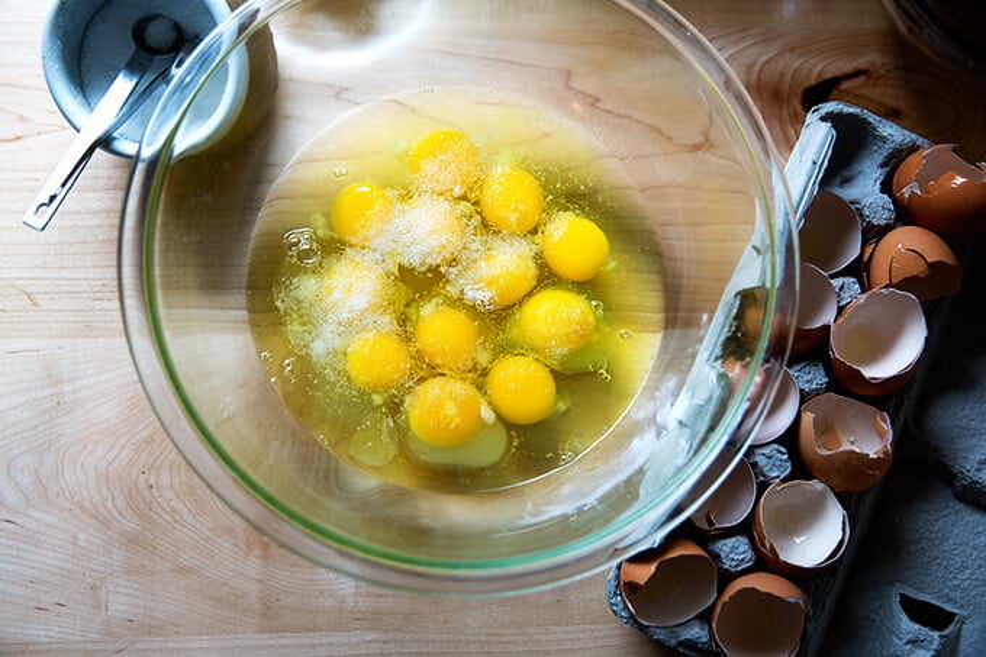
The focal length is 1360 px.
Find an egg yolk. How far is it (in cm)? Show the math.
Location: (445, 411)
Edges: (408, 409), (482, 412)
Span in the image = √((482 − 408)² + (412 − 409)²) = 74 px
True span ≈ 3.5 cm
Depth = focal length × true span ÷ span in the image = 1360 × 3.5 ÷ 74 = 64.3 cm
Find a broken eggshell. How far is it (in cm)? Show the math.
Location: (877, 341)
Edges: (851, 390), (905, 292)
Span in the image = √((905 − 851)² + (390 − 292)²) = 112 px
True span ≈ 5.0 cm
Depth = focal length × true span ÷ span in the image = 1360 × 5.0 ÷ 112 = 60.7 cm
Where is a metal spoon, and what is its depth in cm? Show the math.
Location: (108, 112)
Edges: (32, 225), (171, 19)
Span in the image = √((171 − 32)² + (225 − 19)²) = 249 px
True span ≈ 11.2 cm
Depth = focal length × true span ÷ span in the image = 1360 × 11.2 ÷ 249 = 61.2 cm
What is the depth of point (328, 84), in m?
0.658
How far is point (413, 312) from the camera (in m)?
0.660
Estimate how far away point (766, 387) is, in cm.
58.4
